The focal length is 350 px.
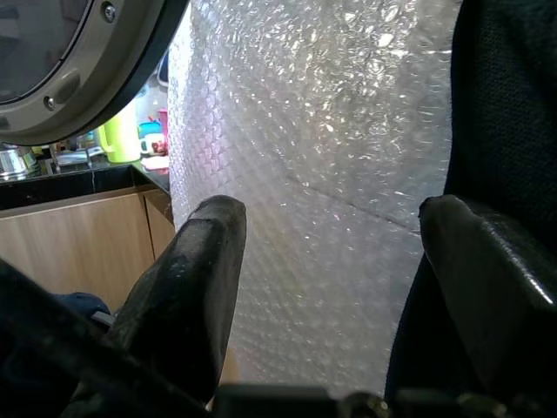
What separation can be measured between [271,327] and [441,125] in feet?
0.41

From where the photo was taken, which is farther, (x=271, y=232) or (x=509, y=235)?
(x=271, y=232)

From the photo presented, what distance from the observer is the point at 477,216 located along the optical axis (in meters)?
0.08

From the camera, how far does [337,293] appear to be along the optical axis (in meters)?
0.14

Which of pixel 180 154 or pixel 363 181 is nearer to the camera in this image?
pixel 363 181

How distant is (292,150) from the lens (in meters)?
0.14

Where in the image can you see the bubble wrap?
[330,174]

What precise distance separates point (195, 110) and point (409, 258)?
14.6 cm

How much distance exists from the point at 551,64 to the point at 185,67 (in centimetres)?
17.8

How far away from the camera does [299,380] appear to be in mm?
170

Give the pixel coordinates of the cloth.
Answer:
[506, 104]

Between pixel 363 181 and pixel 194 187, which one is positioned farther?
pixel 194 187

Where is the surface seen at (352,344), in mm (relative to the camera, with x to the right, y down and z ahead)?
(31, 57, 144)

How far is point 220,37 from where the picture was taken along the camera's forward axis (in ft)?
0.58

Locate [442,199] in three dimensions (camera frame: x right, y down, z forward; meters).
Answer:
(0.043, -0.001, 0.091)

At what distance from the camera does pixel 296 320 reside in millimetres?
163

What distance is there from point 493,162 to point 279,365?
0.14 meters

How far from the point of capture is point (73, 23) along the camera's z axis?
0.645 feet

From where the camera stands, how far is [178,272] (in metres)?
0.06
